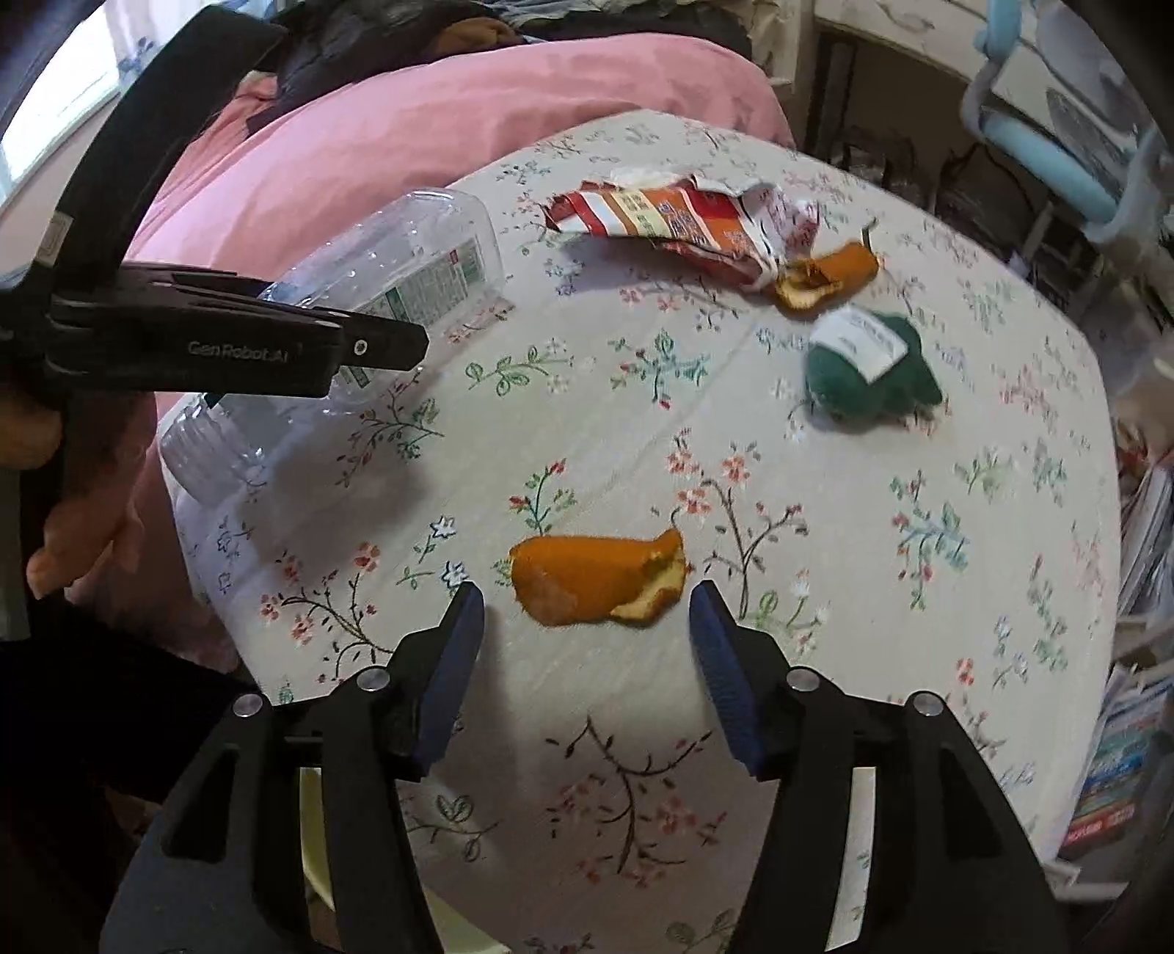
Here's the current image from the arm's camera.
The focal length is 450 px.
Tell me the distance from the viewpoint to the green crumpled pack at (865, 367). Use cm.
14.0
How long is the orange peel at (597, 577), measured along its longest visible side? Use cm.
4.9
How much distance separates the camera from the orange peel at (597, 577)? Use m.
0.111
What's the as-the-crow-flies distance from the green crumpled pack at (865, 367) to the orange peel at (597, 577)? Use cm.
12.3
